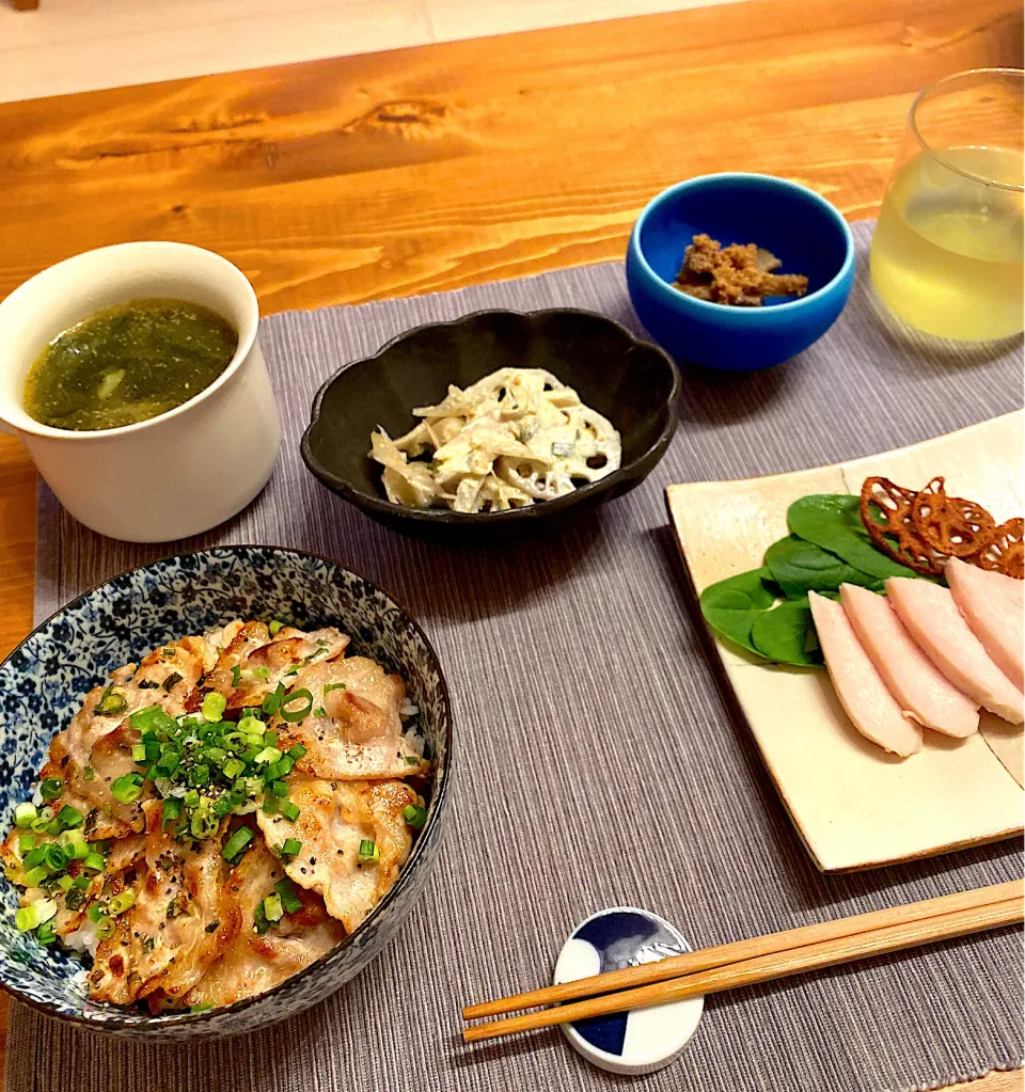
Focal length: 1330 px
Between the wooden chopstick located at (760,959) and the blue ceramic bowl located at (740,223), the greater distance from the camera belongs to the blue ceramic bowl.
In this image, the depth of the chopstick rest located at (642,1025) is roughly 40.5 cm.
To fit around the chopstick rest located at (642,1025), the fingers should spread 5.2 cm.
Measured from the camera, the farther of the sliced chicken breast located at (860,681) and the black flower-shaped bowl located at (462,364) is the black flower-shaped bowl.
From the sliced chicken breast located at (860,681) to the blue ceramic bowl located at (740,223) it is 24.3 cm.
Relative to the camera, the grilled pork slice located at (168,919) sits at a depth of 39.3 cm.
